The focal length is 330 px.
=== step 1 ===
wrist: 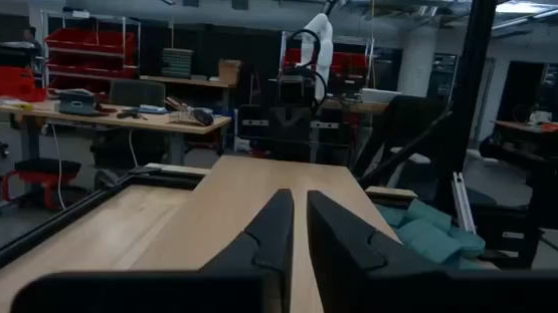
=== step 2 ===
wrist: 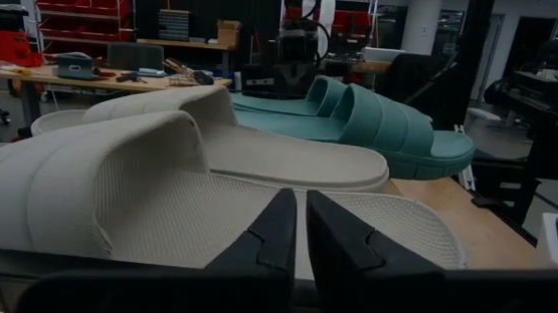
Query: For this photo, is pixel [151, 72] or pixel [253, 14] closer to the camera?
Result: pixel [151, 72]
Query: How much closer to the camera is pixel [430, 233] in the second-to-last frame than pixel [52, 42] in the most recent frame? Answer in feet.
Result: 12.8 ft
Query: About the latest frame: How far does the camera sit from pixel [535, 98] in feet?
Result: approximately 2.5 ft
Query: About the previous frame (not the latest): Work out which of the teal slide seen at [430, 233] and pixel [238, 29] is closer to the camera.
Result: the teal slide seen at [430, 233]
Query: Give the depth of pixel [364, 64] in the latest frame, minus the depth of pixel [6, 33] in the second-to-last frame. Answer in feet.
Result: -7.6 ft
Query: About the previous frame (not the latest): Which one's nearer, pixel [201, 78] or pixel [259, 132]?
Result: pixel [259, 132]
